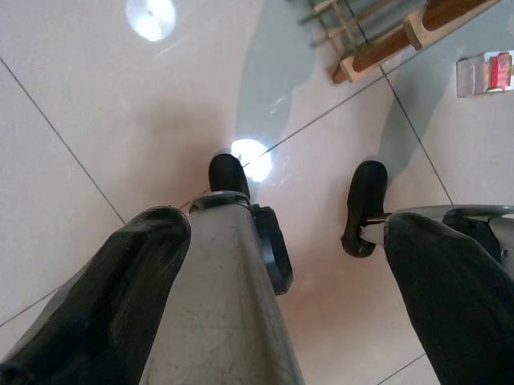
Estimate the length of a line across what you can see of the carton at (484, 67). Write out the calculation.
Actual span: about 7.2 cm
Endpoints: (482, 53), (488, 92)
Span in the image = sqrt((488 - 482)^2 + (92 - 53)^2) = 39 px
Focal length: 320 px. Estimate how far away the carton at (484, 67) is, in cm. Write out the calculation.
Distance from the camera = focal length * actual span / span in the image = 320 * 7.2 / 39 = 59.1 cm
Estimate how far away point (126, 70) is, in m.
0.578
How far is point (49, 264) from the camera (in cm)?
63.1
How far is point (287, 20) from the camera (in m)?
0.588
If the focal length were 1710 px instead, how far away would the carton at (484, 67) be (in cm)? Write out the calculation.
Distance from the camera = focal length * actual span / span in the image = 1710 * 7.2 / 39 = 315.7 cm
